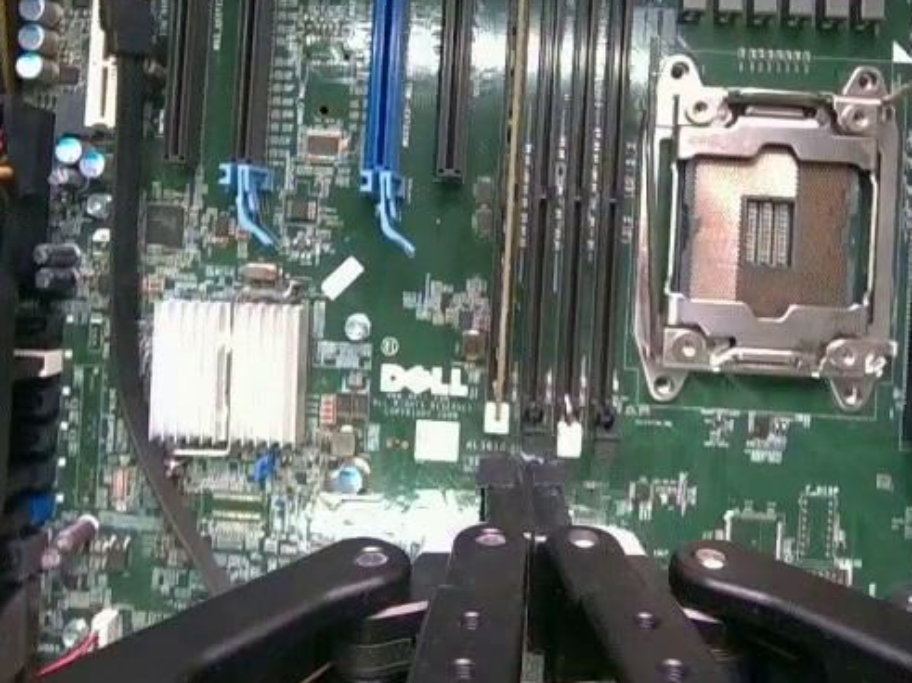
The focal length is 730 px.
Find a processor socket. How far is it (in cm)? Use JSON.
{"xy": [775, 234], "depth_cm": 21.6}
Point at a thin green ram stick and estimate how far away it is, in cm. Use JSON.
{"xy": [513, 169], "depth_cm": 21.5}
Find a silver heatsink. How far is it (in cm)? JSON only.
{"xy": [225, 372], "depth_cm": 21.3}
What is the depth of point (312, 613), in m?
0.087
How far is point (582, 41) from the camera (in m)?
0.219
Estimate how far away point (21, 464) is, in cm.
21.3
